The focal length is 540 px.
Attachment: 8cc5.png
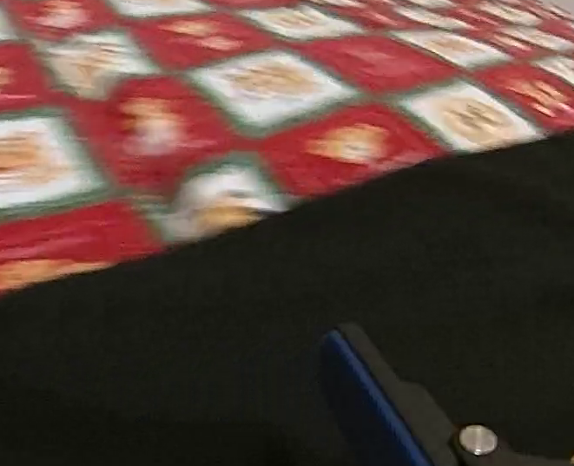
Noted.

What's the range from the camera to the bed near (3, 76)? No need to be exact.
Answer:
About 299 millimeters from the camera.
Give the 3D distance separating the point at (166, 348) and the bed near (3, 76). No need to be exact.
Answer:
Close to 235 millimeters.
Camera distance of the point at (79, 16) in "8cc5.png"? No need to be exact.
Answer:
About 387 millimeters.
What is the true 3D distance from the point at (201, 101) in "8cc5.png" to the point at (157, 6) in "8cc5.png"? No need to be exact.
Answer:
I'd say 175 millimeters.
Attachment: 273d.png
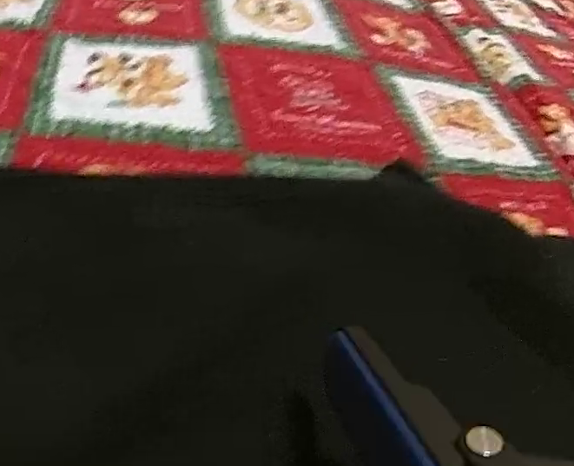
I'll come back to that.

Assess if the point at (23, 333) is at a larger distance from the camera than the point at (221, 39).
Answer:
No
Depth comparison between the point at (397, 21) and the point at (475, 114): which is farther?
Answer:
The point at (397, 21) is more distant.
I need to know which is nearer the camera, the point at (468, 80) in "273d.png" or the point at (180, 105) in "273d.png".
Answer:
The nearer one is the point at (180, 105) in "273d.png".
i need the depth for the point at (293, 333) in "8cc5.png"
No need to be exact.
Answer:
It's roughly 192 millimeters from the lens.
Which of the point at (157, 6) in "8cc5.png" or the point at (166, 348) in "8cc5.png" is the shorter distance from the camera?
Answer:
That would be the point at (166, 348) in "8cc5.png".
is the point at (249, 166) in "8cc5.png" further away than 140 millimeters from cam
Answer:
Yes
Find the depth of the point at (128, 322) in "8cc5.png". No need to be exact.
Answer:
Depth: 180 millimeters.
